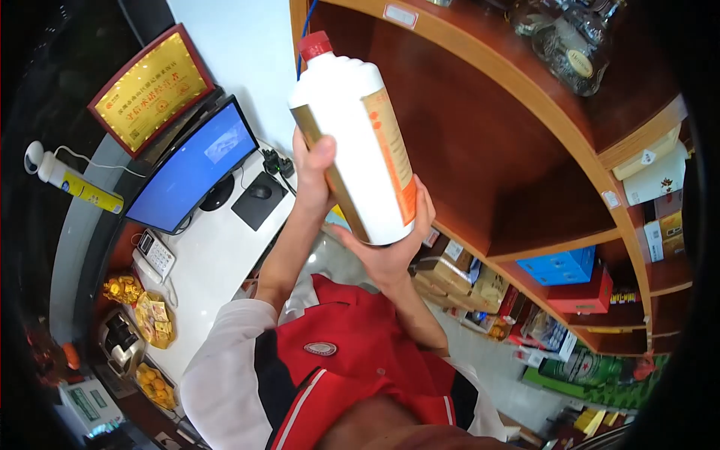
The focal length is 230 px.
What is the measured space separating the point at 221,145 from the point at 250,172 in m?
0.22

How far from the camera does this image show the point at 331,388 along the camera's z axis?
0.577 ft

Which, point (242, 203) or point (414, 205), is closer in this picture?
point (414, 205)

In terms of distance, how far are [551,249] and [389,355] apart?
575 millimetres

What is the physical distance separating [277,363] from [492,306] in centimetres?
107.5

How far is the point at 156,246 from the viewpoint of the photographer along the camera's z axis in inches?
27.18

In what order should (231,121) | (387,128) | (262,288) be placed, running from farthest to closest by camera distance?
(231,121) > (262,288) > (387,128)

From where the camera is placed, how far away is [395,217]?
240 mm

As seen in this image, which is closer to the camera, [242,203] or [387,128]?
[387,128]

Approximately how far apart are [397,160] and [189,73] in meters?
0.75

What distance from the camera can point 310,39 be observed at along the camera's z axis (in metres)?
0.16

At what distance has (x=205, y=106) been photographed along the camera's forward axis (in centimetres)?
65.2

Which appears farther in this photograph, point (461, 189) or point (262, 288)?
point (461, 189)

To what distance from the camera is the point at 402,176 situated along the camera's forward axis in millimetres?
222

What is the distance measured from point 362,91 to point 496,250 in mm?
649

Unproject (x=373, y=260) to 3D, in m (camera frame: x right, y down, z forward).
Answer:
(0.032, 0.063, 0.291)

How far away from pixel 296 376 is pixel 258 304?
13.5 centimetres

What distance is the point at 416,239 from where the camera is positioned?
26.0 cm

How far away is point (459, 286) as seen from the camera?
2.959 ft

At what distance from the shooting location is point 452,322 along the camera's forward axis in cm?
146.7

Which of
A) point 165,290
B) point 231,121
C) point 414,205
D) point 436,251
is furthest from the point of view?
point 436,251

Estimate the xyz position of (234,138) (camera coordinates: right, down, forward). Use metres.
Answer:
(-0.375, -0.243, 0.665)

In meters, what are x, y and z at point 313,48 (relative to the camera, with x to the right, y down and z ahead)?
(-0.032, -0.146, 0.168)
